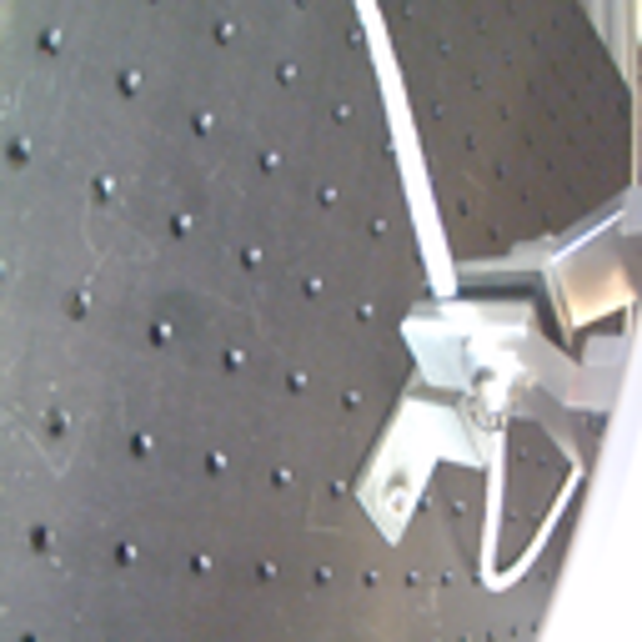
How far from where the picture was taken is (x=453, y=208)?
0.742 feet

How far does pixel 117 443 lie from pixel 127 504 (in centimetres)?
1.4

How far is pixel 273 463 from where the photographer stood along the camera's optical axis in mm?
171

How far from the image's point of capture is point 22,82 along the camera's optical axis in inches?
4.82

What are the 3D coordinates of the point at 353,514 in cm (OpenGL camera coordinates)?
(1.4, -5.5, -19.2)

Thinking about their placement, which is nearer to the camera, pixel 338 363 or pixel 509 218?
pixel 338 363

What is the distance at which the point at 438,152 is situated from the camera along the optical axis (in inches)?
8.65

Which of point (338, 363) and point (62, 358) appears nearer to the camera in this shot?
point (62, 358)

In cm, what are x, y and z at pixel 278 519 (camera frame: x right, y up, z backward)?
(-1.3, -5.0, -17.2)

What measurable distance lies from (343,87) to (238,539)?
125 millimetres

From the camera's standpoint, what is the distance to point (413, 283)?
210 mm

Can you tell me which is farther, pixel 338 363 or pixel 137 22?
pixel 338 363

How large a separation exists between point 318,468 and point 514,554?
0.143 metres

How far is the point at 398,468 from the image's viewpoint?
0.662 ft

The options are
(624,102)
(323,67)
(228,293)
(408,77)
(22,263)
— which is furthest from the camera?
(624,102)

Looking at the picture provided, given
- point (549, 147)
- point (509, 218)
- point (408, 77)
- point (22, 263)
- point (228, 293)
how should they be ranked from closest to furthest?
point (22, 263) < point (228, 293) < point (408, 77) < point (509, 218) < point (549, 147)

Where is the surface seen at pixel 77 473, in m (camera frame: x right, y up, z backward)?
(-0.066, -0.032, -0.133)

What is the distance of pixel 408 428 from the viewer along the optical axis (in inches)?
8.02

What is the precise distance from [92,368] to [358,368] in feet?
0.315

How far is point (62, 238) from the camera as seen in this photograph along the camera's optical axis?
0.131m

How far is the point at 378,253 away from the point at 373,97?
0.046 m

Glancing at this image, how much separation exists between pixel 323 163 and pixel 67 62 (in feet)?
0.295

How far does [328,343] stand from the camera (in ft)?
0.606
